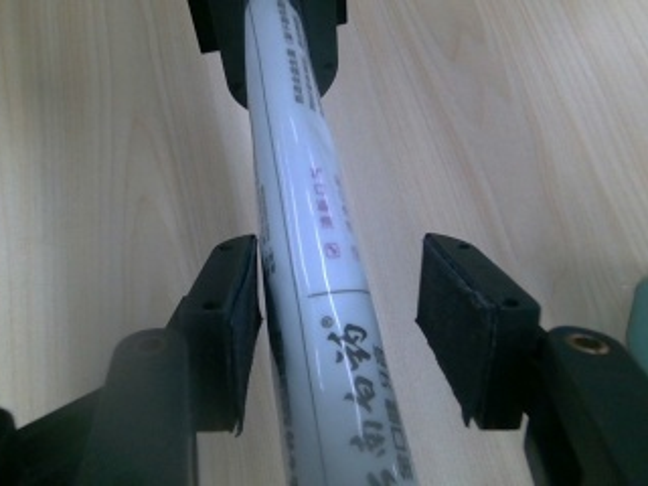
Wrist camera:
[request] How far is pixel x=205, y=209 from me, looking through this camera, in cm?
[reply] About 19 cm.
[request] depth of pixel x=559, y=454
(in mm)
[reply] About 65 mm.
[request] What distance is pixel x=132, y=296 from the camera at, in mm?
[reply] About 175 mm.
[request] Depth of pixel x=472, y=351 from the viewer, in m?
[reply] About 0.08 m.
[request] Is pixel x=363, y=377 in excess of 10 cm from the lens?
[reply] No.
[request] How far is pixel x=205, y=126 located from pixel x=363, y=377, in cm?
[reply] About 16 cm.
